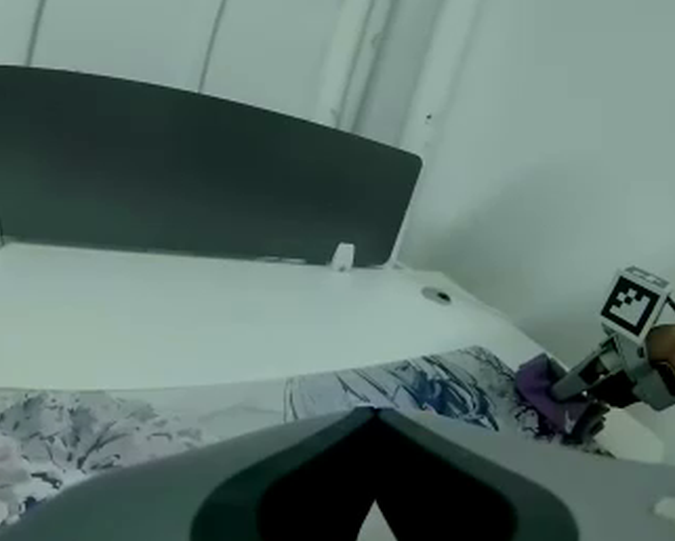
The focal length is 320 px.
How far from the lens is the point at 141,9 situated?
1.266ft

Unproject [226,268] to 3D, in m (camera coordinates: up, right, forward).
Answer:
(0.003, -0.183, 0.512)

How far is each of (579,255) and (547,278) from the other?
0.077 meters

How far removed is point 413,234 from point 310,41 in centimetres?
52.4

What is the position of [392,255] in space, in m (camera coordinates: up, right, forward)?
(0.033, 0.121, 0.692)

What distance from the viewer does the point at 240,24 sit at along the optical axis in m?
0.461

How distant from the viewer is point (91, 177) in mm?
382

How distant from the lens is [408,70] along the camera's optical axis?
0.608 metres

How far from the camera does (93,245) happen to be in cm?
43.1

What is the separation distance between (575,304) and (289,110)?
2.171 feet

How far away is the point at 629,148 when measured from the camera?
1.321 ft

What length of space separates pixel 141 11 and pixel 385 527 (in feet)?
2.397

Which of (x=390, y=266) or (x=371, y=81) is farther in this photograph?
(x=390, y=266)

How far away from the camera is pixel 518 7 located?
52.9cm

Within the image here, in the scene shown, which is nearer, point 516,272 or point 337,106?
point 337,106

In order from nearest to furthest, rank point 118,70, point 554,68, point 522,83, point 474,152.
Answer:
1. point 118,70
2. point 554,68
3. point 522,83
4. point 474,152

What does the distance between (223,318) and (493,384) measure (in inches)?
14.55

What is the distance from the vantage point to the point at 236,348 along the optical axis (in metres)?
0.349

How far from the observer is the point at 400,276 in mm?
687

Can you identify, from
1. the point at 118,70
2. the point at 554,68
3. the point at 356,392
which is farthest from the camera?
the point at 554,68

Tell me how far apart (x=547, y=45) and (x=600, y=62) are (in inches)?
4.94

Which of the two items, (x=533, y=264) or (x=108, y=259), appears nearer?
(x=108, y=259)

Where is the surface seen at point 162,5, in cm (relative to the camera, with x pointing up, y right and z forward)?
(42.8, -29.8, 39.6)
